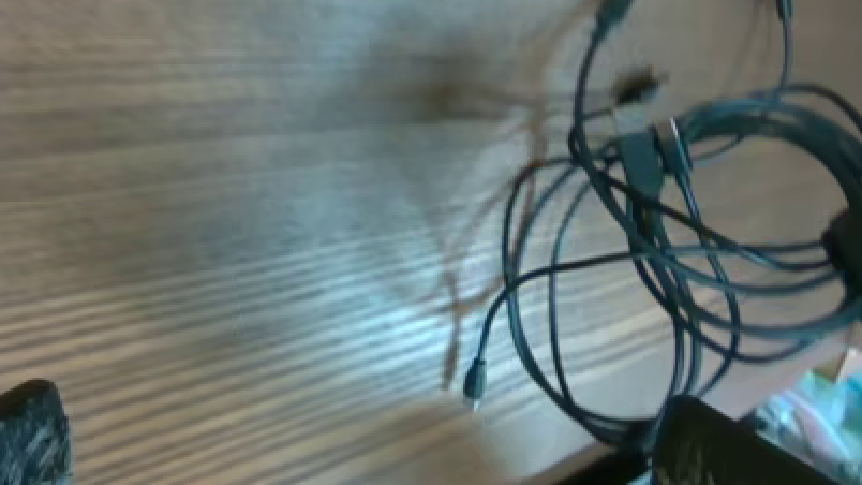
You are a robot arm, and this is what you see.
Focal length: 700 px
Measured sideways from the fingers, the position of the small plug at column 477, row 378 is 56 millimeters to the right.
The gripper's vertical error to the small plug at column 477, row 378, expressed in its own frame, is 179 millimeters down.
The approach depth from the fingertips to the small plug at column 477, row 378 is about 207 millimeters.
